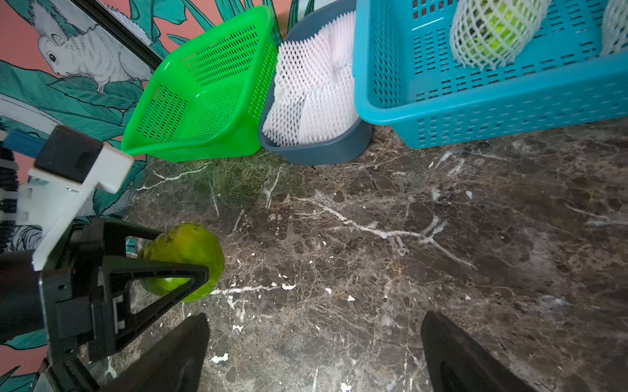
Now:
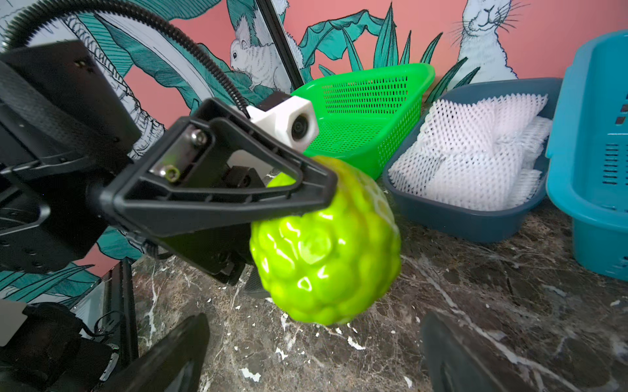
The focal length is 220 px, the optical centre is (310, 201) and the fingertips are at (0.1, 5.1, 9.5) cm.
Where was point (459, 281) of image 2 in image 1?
[344, 199]
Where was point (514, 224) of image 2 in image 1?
[365, 136]
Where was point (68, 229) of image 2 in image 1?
out of view
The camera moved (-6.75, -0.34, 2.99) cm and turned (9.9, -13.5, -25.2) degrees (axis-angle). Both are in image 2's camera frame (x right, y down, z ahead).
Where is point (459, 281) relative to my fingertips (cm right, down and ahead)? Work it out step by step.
Same point in image 1: (344, 199)
Lens distortion: small
With the camera's turn undone = (344, 199) rotated by (-9.9, 13.5, 25.2) degrees = (388, 265)
Shift in x = 388 − 459 = -71 px
Pixels from centre = 388 − 310 = 78 px
Depth = (focal length × move right − pixels from centre × move ahead) ÷ shift = (220 × (-6.75) − 78 × 2.99) ÷ (-71) = (-1485 − 233.22) ÷ (-71) = -1718.22 ÷ (-71) = 24.2 cm
Right of the camera ≈ 16.3 cm
Down from the camera ≈ 8.2 cm
Offset = (right, down, depth) − fingertips = (16.3, 8.2, 24.2) − (0.1, 5.1, 9.5) = (16.2, 3.1, 14.7) cm
Between the fingers? no
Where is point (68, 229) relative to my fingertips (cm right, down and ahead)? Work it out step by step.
Same point in image 1: out of view, so can't triangulate
Depth ≈ 15.2 cm
Right of the camera ≈ -16.8 cm
Down from the camera ≈ 1.8 cm
Offset = (right, down, depth) − fingertips = (-16.8, 1.8, 15.2) − (0.1, 5.1, 9.5) = (-16.9, -3.3, 5.7) cm
Between the fingers? no
